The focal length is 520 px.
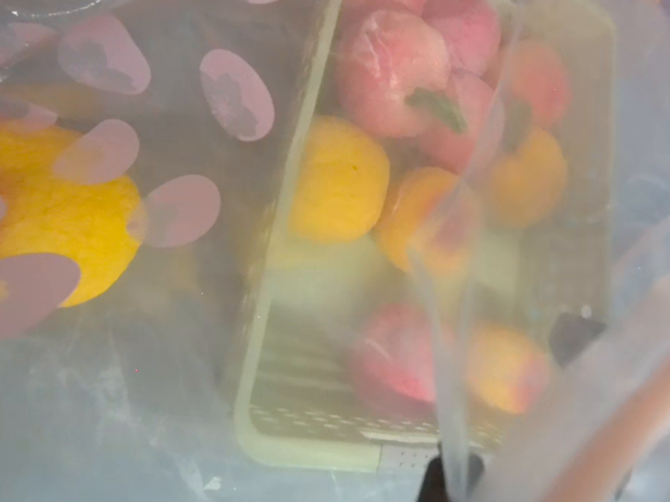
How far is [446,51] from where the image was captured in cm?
31.4

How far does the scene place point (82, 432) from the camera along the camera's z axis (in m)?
0.280

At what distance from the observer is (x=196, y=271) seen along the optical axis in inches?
11.85

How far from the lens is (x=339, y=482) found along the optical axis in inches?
12.58

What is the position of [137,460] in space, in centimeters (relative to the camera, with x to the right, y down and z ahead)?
(-8.7, 9.0, 28.7)

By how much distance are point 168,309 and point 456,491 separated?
0.233 meters

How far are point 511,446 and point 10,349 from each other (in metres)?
0.248

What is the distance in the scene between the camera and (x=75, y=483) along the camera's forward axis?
279 mm

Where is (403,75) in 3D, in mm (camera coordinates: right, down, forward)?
(42, -100, 308)

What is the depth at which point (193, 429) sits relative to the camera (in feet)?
0.972

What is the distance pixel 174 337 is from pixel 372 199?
11.9cm

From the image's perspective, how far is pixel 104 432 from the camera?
0.283 m

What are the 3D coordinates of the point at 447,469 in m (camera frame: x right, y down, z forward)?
(0.020, 0.034, 0.090)

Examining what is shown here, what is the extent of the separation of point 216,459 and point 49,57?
203 mm

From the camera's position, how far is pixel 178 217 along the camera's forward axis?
29.7cm

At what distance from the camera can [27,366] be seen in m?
0.275
